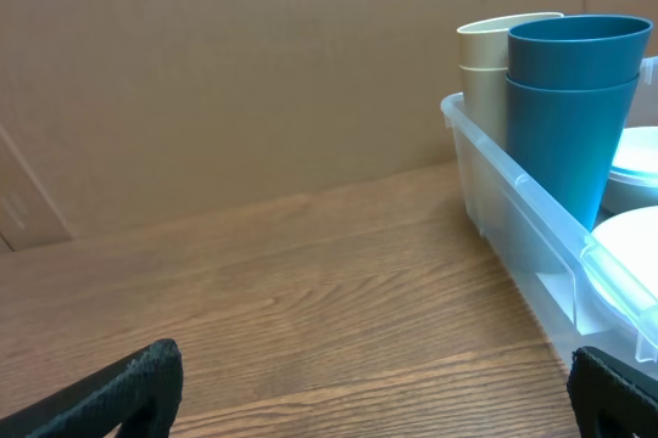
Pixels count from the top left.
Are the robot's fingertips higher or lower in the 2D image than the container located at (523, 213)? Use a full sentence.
The robot's fingertips are lower in the 2D image.
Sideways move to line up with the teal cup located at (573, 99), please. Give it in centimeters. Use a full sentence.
Measured sideways from the fingers, the position of the teal cup located at (573, 99) is 12.6 centimeters right.
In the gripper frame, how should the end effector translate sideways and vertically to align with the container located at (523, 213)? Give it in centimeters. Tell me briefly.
You'd move 9.1 centimeters right and 3.3 centimeters down.
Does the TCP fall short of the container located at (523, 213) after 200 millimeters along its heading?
No.
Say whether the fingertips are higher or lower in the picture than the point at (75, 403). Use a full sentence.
The fingertips are higher in the picture.
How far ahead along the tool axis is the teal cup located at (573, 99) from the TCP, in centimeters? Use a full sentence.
Measured along the approach axis, the fingertips are short of the teal cup located at (573, 99) by 19.3 centimeters.
